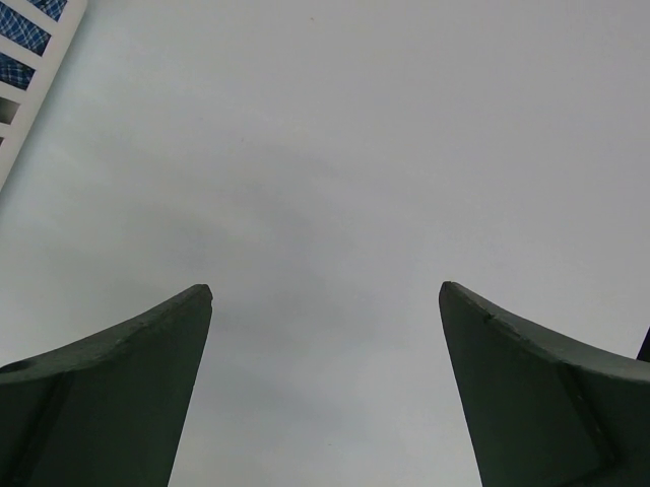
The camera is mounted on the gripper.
How deep is the striped cloth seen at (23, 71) relative to the fingertips, in the gripper's pointing direction? (Unit: cm) No need to be exact. Answer in JSON. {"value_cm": 14}
Find the left/right offset of the striped cloth relative to the tips of the gripper. (Unit: cm) No need to be exact. Answer in JSON. Positive means right. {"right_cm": -17}
